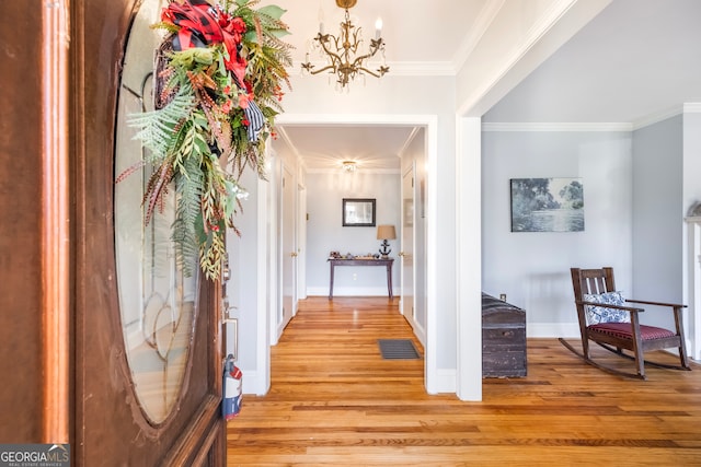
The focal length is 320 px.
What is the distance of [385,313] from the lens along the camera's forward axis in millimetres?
4914

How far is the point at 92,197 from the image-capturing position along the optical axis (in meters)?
0.47

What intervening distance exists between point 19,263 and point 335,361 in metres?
3.03

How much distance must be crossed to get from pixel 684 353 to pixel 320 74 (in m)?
3.98

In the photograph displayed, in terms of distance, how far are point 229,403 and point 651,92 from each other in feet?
13.8

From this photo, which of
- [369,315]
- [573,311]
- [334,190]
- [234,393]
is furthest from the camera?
[334,190]

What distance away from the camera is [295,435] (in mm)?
2043

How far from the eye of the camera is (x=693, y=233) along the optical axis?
3178 mm

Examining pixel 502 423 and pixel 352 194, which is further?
pixel 352 194

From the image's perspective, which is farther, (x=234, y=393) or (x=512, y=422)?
(x=512, y=422)

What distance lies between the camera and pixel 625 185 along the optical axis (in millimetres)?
3875

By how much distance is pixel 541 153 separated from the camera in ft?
12.6

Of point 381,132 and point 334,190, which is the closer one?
point 381,132

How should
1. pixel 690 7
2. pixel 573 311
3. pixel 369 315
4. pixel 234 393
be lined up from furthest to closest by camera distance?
pixel 369 315 > pixel 573 311 > pixel 690 7 > pixel 234 393

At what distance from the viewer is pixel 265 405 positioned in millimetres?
2398

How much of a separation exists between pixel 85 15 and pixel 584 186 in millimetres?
4677

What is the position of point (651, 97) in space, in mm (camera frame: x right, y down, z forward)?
(2919, -1319, 3123)

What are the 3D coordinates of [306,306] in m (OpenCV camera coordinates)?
(-0.73, 1.21, 5.29)

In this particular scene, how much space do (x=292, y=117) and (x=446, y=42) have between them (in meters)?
1.22

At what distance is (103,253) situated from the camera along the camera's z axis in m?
0.49

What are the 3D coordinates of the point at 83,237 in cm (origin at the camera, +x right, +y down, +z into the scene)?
(-37, 1, 45)

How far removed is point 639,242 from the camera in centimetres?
377

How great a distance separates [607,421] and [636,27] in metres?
2.60
